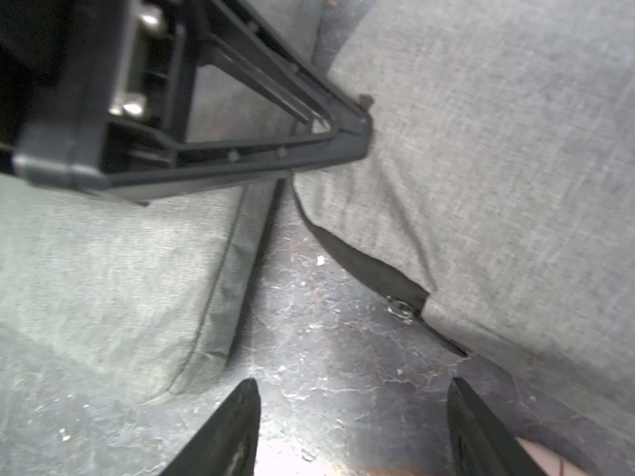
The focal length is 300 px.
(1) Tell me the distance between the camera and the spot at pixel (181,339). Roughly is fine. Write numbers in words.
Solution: One hundred forty-two millimetres.
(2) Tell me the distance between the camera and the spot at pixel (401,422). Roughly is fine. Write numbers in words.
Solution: One hundred twenty-seven millimetres.
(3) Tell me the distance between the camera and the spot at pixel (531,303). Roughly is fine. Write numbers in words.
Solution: Eighty-nine millimetres.
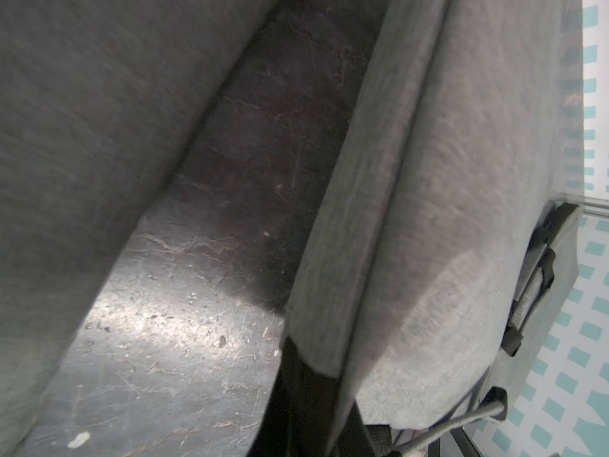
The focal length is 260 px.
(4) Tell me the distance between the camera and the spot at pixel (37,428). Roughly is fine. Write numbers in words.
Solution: One hundred twenty millimetres.
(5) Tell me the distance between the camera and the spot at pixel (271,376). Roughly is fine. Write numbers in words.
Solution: One hundred ninety millimetres.
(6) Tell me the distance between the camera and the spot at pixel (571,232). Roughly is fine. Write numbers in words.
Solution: Four hundred seventy-five millimetres.
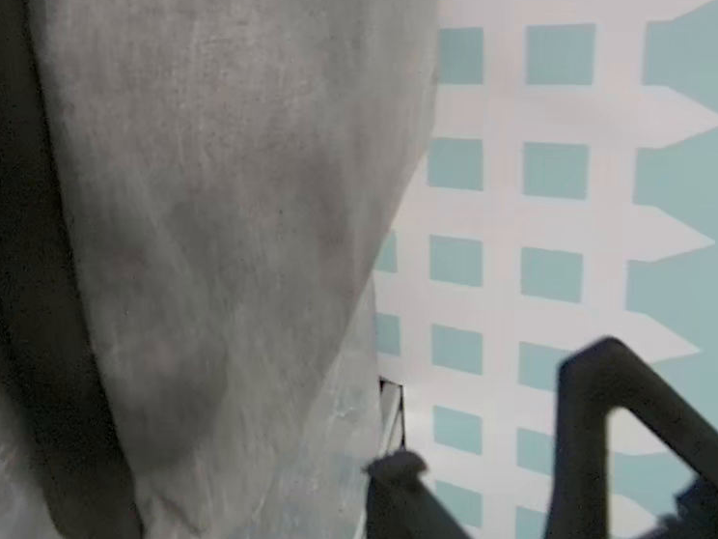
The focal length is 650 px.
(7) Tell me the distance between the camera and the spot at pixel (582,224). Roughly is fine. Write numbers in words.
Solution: Four hundred nine millimetres.
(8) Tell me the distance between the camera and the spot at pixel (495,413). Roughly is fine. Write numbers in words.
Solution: Four hundred eighty-three millimetres.
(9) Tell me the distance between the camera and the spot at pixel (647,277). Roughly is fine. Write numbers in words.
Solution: Four hundred sixteen millimetres.
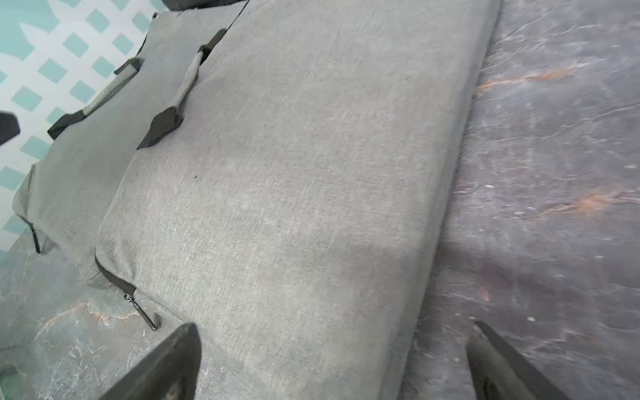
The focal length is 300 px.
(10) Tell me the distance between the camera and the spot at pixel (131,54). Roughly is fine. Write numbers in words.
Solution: Six hundred forty-eight millimetres.
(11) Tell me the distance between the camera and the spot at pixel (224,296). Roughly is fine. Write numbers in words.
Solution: Two hundred thirteen millimetres.
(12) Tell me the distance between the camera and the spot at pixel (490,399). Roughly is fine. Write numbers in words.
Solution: Eighty-five millimetres.
